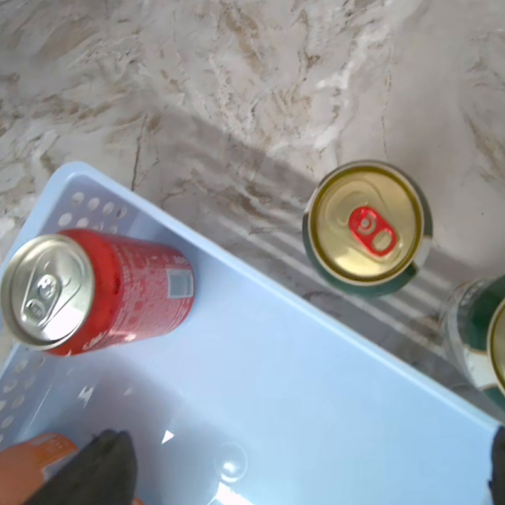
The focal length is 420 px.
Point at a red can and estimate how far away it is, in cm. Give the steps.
Location: (93, 289)
Opposite edges: (83, 229), (109, 345)
Apparent size = sqrt((109 - 83)^2 + (345 - 229)^2) = 119 px
True size: about 6.1 cm
Depth = focal length * true size / apparent size = 420 * 6.1 / 119 = 21.5 cm
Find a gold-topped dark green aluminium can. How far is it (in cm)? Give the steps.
Location: (365, 226)
Opposite edges: (338, 288), (397, 169)
Apparent size = sqrt((397 - 338)^2 + (288 - 169)^2) = 133 px
True size: about 6.0 cm
Depth = focal length * true size / apparent size = 420 * 6.0 / 133 = 18.9 cm
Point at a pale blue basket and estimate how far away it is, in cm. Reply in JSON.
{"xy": [315, 459], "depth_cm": 29.0}
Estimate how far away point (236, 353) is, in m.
0.31
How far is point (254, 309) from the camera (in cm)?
31.5
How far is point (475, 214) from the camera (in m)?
0.30
